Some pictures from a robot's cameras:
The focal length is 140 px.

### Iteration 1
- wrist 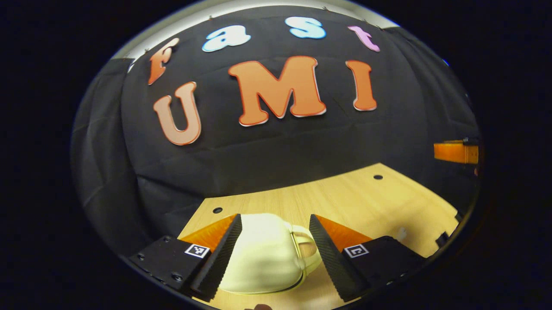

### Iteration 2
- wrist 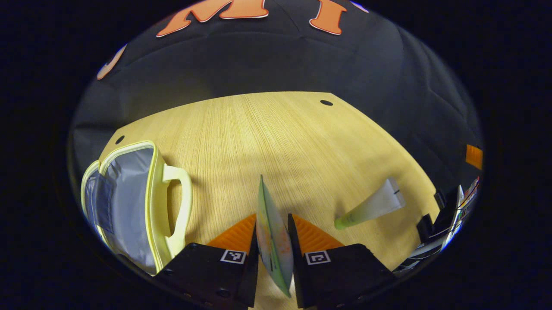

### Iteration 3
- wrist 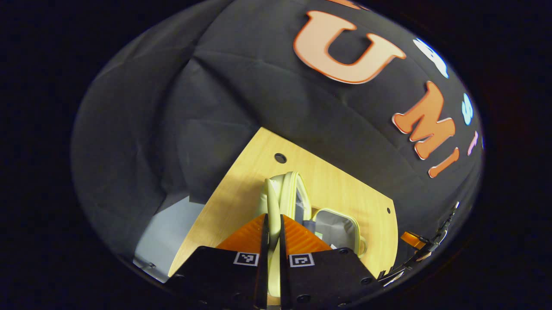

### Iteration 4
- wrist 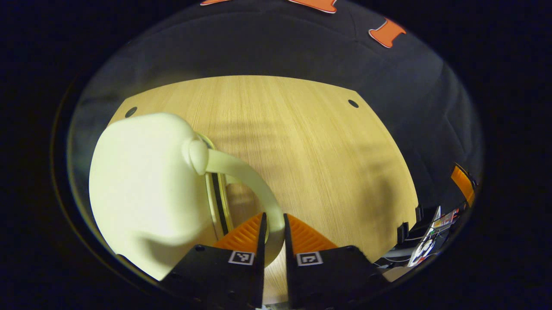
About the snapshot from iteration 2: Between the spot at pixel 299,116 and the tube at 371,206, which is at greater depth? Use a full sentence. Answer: Between the spot at pixel 299,116 and the tube at 371,206, the one lying at greater depth is the spot at pixel 299,116.
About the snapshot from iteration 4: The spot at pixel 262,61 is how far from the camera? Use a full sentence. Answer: From the look of it, the spot at pixel 262,61 is 37.0 centimeters from the camera.
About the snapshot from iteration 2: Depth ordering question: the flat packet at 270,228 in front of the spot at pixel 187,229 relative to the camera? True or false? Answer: True.
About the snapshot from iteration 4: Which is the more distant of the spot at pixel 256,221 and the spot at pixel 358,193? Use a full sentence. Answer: Of the spot at pixel 256,221 and the spot at pixel 358,193, the more remote from the camera is the spot at pixel 358,193.
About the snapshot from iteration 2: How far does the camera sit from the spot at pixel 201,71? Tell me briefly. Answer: The spot at pixel 201,71 sits 34.9 centimeters from the camera.
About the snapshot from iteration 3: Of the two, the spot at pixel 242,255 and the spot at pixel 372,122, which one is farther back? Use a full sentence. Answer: Measured from the camera, the farther of the spot at pixel 242,255 and the spot at pixel 372,122 is the spot at pixel 372,122.
